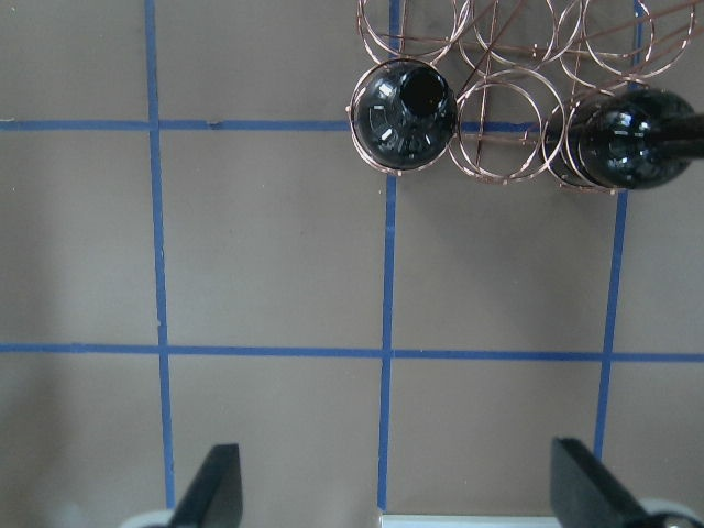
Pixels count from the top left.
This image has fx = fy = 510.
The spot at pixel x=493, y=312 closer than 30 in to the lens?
Yes

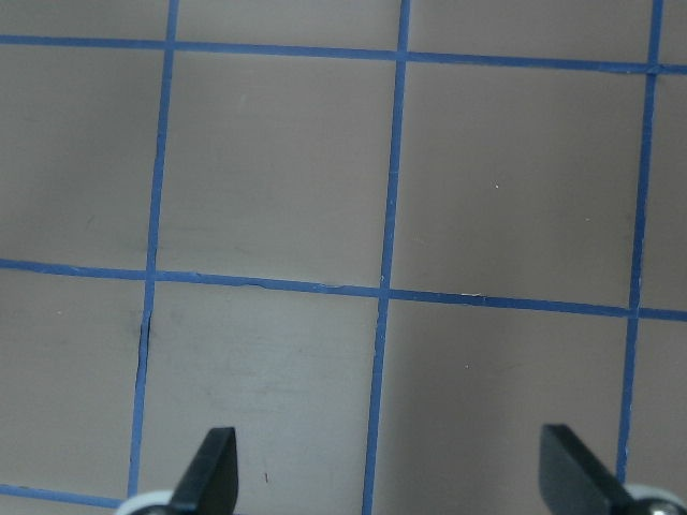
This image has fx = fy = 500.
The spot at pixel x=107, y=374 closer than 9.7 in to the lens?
No

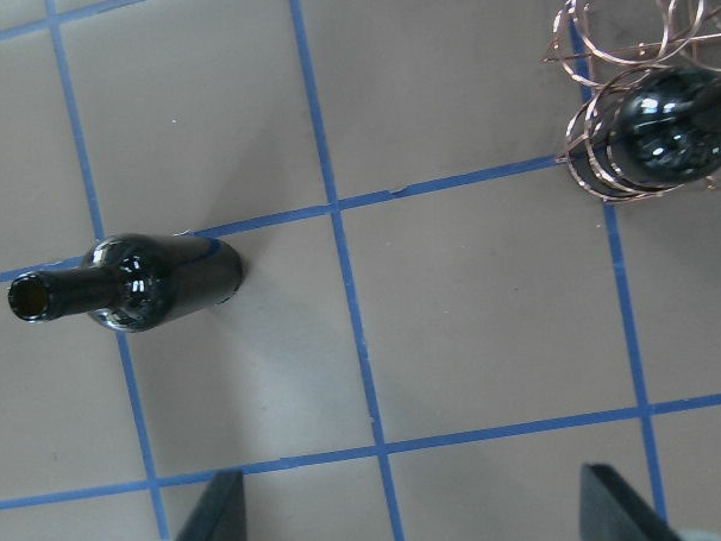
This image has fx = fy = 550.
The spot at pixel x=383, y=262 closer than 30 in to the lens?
Yes

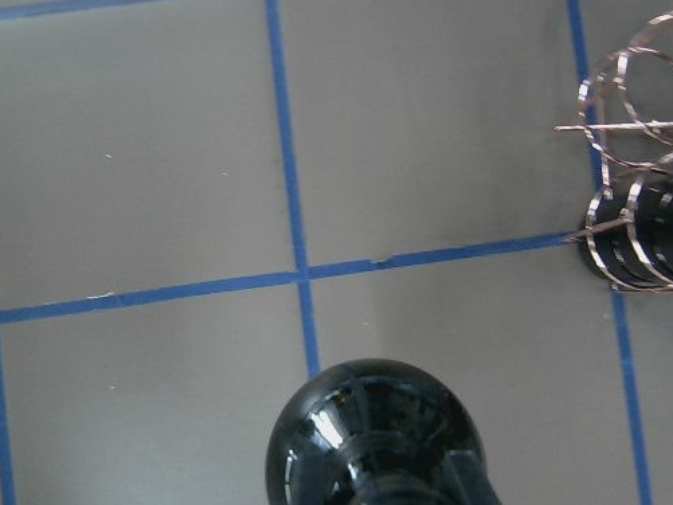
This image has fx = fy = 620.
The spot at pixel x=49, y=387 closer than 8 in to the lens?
No

